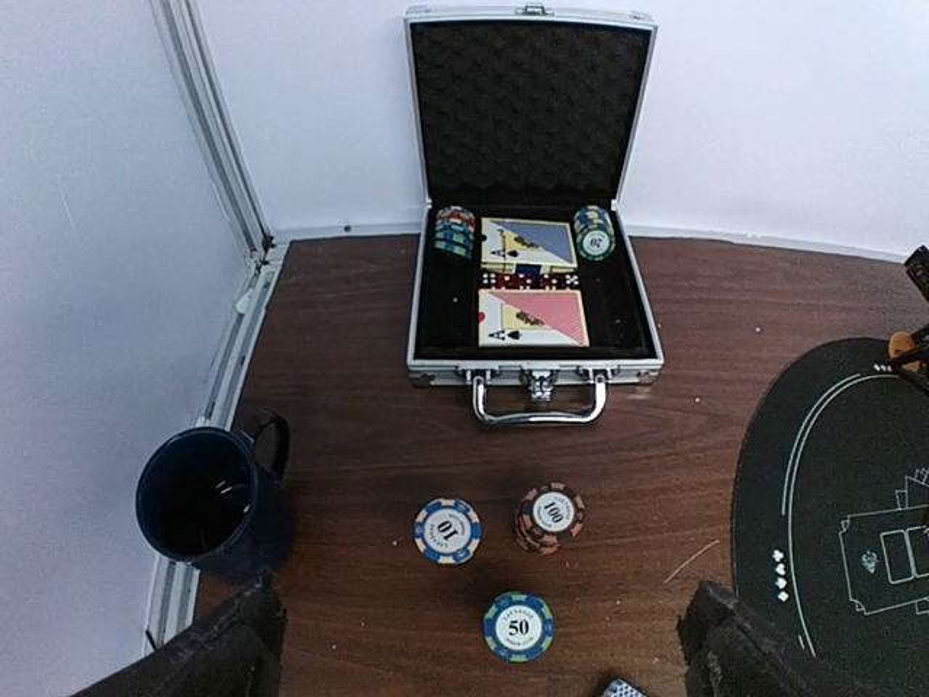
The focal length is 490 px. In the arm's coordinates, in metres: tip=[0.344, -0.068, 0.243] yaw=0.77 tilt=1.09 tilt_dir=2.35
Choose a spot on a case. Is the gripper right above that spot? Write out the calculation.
Case: pixel (527, 93)
Where the gripper would land: (480, 664)
Error right in the picture ≈ 0.038 m
Error up in the picture ≈ 0.405 m
Picture right, in the arm's axes = (cos(yaw), sin(yaw)) = (cos(0.77), sin(0.77)) = (0.718, 0.696)
Picture up, in the arm's axes = (-sin(yaw), cos(yaw)) = (-0.696, 0.718)
Move = error right · picture right + error up · picture up = 0.038 · (0.718, 0.696) + 0.405 · (-0.696, 0.718) = (-0.255, 0.317) m
New position = tip + move = (0.344, -0.068) + (-0.255, 0.317) = (0.089, 0.249) m
Length of the move = √((-0.255)² + 0.317²) = 0.407 m
Lined up (within 0.02 m)? 0.407 ≥ 0.02, so no
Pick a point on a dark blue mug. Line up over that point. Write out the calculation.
Dark blue mug: pixel (211, 508)
Where the gripper would land: (480, 664)
Error right in the picture ≈ -0.204 m
Error up in the picture ≈ 0.092 m
Picture right, in the arm's axes = (cos(yaw), sin(yaw)) = (cos(0.77), sin(0.77)) = (0.718, 0.696)
Picture up, in the arm's axes = (-sin(yaw), cos(yaw)) = (-0.696, 0.718)
Move = error right · picture right + error up · picture up = -0.204 · (0.718, 0.696) + 0.092 · (-0.696, 0.718) = (-0.211, -0.076) m
New position = tip + move = (0.344, -0.068) + (-0.211, -0.076) = (0.133, -0.144) m
Length of the move = √((-0.211)² + (-0.076)²) = 0.224 m
Lined up already (within 0.02 m)? 0.224 ≥ 0.02, so no
